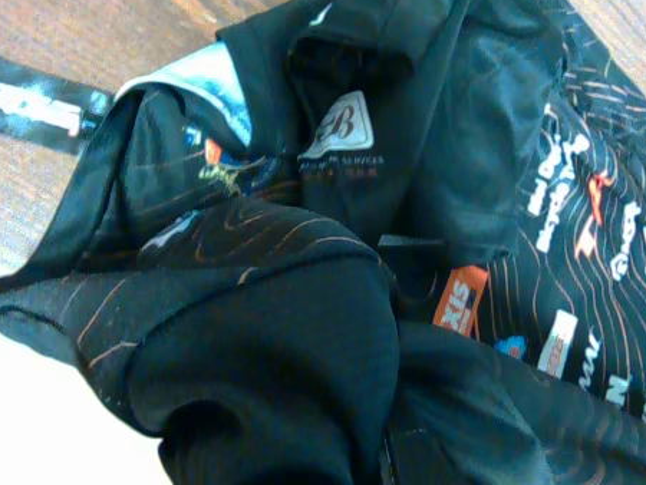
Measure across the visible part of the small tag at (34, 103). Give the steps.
True span ≈ 3.0 cm
Opposite edges: (23, 140), (45, 73)
Span in the image = √((45 − 23)² + (140 − 73)²) = 71 px
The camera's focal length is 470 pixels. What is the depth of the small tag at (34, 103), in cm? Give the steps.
Depth = focal length × true span / span in the image = 470 × 3.0 / 71 = 19.9 cm
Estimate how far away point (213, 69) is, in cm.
21.1
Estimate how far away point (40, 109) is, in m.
0.195
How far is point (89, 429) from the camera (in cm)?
19.3
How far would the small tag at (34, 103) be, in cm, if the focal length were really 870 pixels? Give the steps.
Depth = focal length × true span / span in the image = 870 × 3.0 / 71 = 36.8 cm
